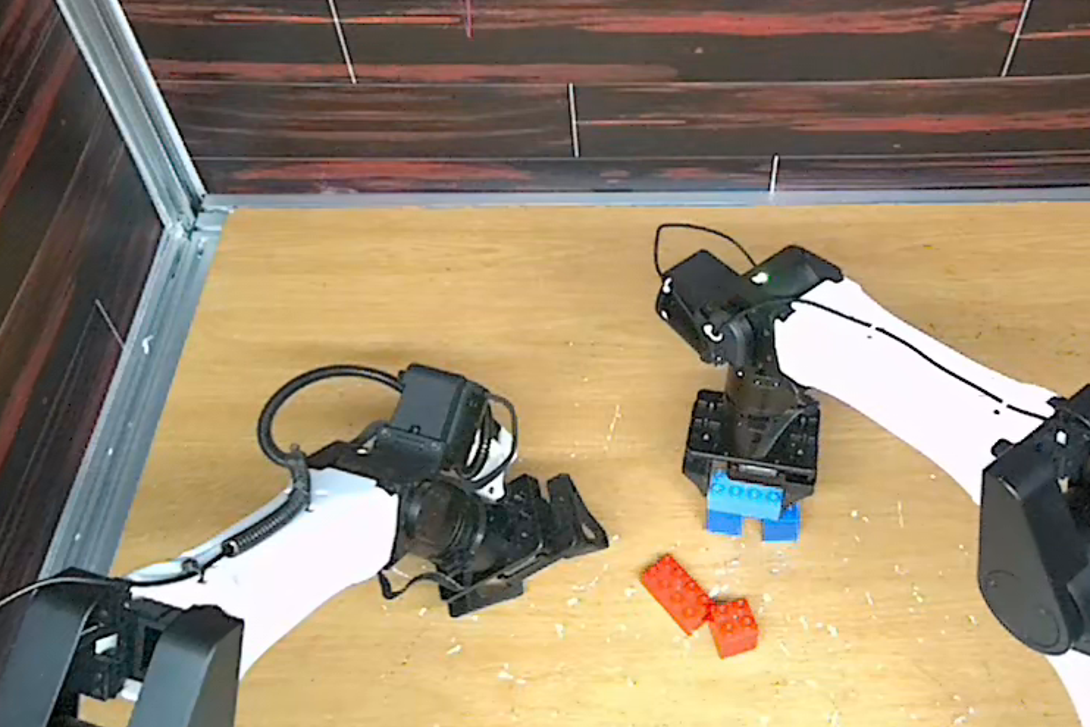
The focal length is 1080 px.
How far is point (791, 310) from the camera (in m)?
0.69
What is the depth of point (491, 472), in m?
0.81
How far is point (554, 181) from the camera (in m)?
1.25
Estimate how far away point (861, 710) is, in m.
0.87
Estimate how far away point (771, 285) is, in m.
0.71
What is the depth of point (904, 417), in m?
0.64
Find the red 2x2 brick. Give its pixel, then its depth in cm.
(736, 627), 87.4 cm
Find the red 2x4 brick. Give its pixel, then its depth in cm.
(682, 599), 91.0 cm
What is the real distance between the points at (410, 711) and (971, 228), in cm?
76.9
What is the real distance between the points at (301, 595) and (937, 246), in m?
0.83
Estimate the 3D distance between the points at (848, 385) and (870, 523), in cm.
34.5
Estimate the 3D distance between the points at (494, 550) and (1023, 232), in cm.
72.1
